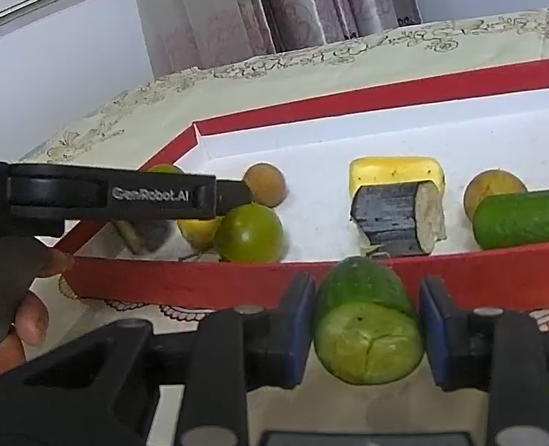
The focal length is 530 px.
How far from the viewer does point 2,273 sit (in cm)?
19.1

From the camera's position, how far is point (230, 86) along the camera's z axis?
64.4 centimetres

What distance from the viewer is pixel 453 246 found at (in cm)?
23.8

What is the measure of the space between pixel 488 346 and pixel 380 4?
3.838 feet

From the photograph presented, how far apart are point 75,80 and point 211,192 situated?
3.105 feet

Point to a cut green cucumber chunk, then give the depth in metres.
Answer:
(365, 318), 0.115 metres

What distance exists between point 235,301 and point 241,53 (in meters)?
0.818

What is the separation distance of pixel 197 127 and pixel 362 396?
306 mm

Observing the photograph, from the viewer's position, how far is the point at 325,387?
0.651 ft

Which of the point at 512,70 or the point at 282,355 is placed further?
the point at 512,70

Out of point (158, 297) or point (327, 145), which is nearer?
point (158, 297)

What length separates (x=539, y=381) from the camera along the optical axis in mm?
67

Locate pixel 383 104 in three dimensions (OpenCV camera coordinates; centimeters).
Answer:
(7.5, -8.1, 35.8)

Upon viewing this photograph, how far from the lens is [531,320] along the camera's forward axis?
0.284ft

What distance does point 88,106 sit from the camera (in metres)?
1.072

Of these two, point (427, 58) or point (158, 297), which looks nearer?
point (158, 297)

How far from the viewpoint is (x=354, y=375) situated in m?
0.115

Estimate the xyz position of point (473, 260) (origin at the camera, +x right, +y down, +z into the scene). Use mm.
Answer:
(70, 14, 182)
